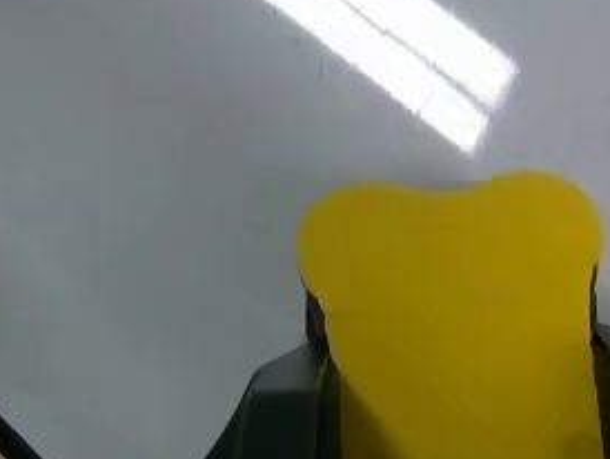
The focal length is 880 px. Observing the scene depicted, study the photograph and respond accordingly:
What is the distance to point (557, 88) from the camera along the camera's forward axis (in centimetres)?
13.7

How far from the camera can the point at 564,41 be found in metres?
0.138

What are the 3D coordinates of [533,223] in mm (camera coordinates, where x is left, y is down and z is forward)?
(-25, -1, 95)

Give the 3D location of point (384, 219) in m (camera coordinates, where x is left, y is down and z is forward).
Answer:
(-0.009, -0.001, 0.097)

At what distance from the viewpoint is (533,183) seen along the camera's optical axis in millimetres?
97

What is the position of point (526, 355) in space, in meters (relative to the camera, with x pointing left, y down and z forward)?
(-0.023, 0.013, 0.089)

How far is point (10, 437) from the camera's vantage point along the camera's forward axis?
0.153 metres

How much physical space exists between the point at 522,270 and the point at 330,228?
21 mm

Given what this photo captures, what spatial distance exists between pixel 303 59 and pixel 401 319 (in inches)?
2.65

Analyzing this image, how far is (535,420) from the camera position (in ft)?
0.282

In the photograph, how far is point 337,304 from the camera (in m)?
0.094

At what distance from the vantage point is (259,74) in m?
0.148

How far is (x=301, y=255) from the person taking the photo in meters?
0.097

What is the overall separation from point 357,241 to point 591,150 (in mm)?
56

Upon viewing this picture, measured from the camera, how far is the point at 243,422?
7.7cm
